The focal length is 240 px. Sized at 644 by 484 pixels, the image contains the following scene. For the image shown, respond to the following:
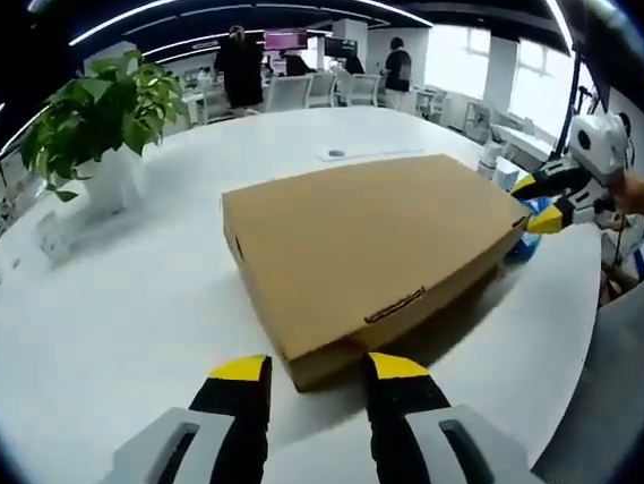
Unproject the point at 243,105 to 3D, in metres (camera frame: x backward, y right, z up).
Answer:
(-2.235, -0.853, 1.504)

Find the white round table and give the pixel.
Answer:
(120, 322)

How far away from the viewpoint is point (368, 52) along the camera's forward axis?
5098 mm

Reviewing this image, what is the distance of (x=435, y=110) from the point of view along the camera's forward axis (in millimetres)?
3819

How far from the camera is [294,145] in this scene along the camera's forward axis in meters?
0.55

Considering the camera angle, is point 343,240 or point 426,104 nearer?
point 343,240

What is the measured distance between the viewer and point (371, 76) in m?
2.67

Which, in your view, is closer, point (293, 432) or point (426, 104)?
point (293, 432)

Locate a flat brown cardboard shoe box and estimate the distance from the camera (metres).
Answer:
(368, 247), 0.141 metres

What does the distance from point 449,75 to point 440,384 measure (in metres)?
6.02

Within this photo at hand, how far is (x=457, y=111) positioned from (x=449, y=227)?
17.982 ft

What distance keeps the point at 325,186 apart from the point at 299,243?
0.229ft

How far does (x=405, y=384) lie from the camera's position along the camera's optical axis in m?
0.08

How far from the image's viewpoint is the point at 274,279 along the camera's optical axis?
122mm

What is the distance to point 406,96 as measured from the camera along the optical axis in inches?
127.51

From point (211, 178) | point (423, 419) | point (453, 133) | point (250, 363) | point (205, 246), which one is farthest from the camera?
point (453, 133)

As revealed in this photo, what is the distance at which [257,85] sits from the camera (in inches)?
83.68

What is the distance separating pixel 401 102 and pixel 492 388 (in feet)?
13.27

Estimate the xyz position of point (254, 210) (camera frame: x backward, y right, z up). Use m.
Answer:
(-0.167, -0.049, 0.023)

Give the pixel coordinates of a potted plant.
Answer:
[102, 117]
